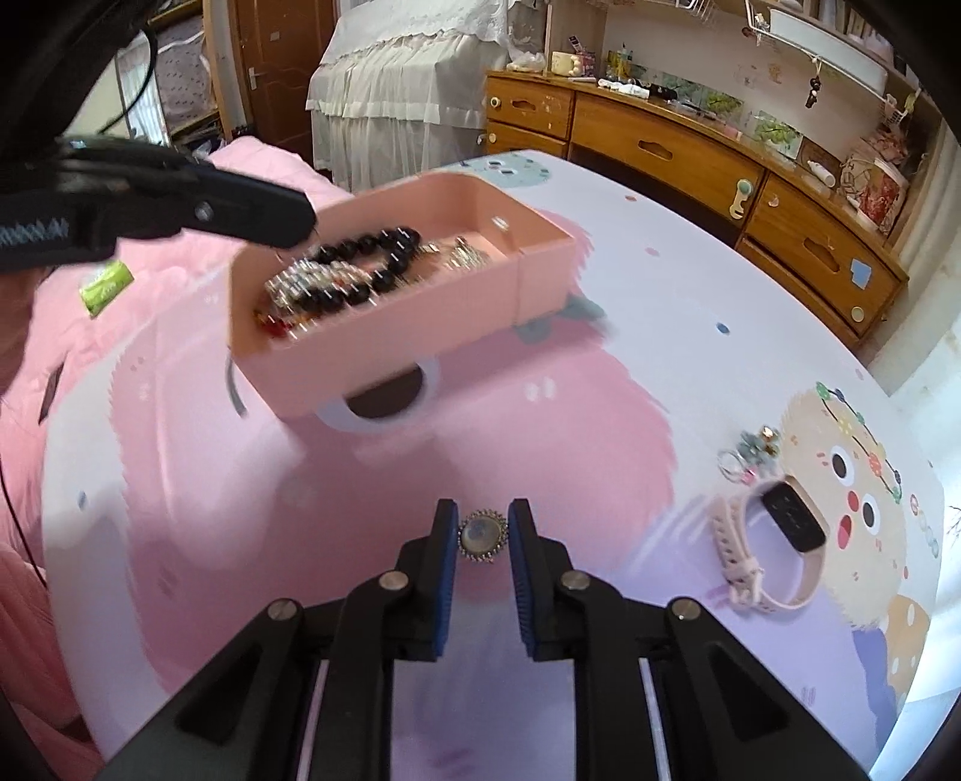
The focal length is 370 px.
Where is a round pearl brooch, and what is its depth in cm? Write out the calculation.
Position in the image: (482, 536)
Edges: (482, 510), (482, 562)
Apparent size = 562 - 510 = 52 px
Real size ≈ 1.8 cm
Depth = focal length × real size / apparent size = 370 × 1.8 / 52 = 12.8 cm
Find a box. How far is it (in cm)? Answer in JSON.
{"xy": [421, 307], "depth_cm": 15.8}
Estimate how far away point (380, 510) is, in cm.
14.5
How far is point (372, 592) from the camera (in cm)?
7.4
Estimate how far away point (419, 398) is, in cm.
17.5
